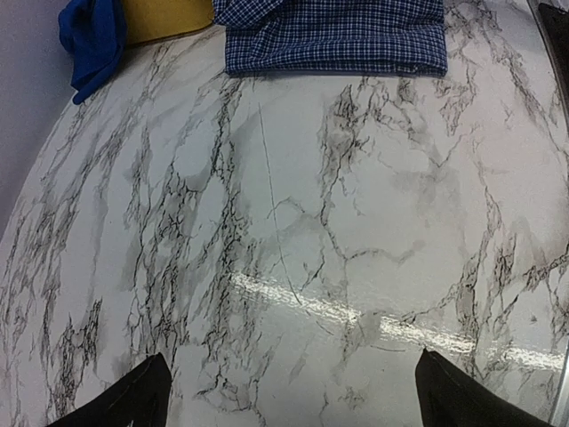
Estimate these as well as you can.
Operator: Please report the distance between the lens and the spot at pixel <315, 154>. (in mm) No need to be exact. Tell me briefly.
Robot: Somewhere near 234 mm.
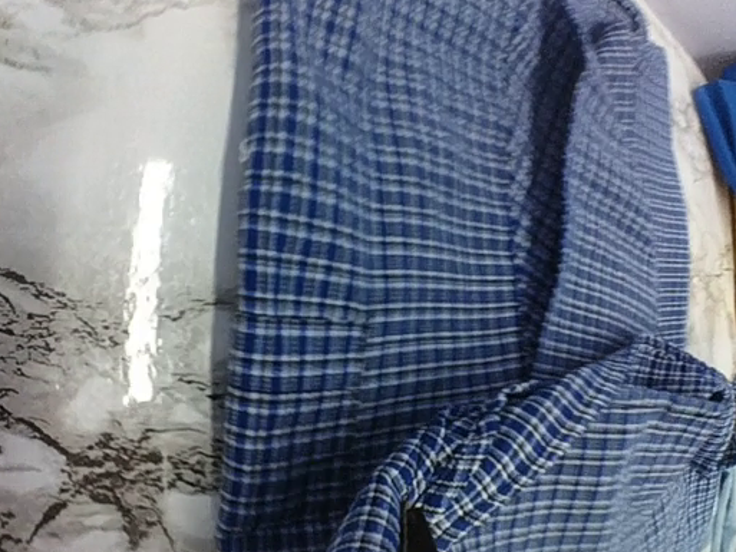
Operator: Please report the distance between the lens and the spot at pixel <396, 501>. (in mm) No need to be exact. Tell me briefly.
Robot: Somewhere near 92 mm.
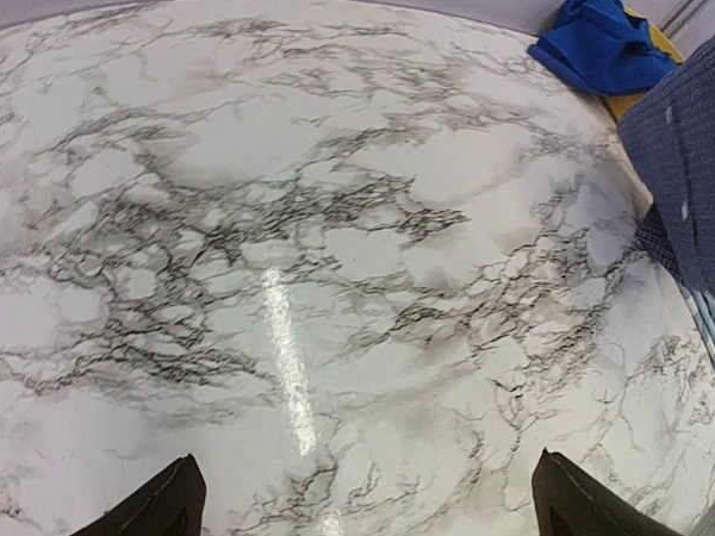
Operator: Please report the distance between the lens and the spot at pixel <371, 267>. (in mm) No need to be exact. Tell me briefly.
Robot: Somewhere near 284 mm.
